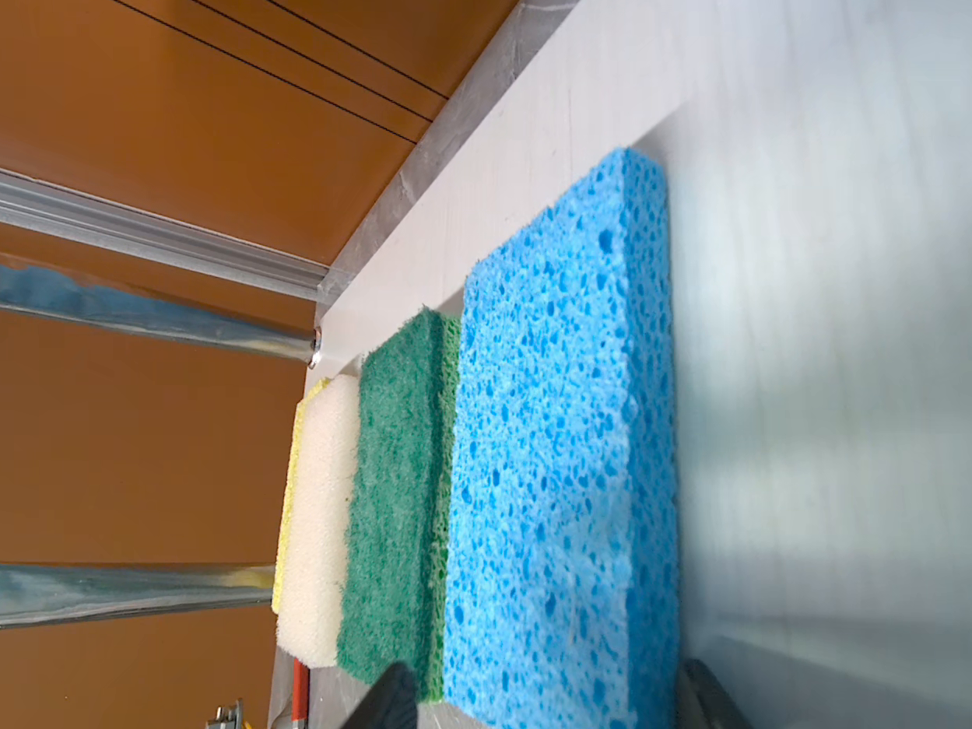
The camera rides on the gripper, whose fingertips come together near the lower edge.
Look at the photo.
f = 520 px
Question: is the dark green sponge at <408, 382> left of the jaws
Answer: yes

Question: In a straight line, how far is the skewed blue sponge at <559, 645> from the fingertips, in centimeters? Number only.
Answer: 1.6

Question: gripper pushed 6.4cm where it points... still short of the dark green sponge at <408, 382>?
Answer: yes

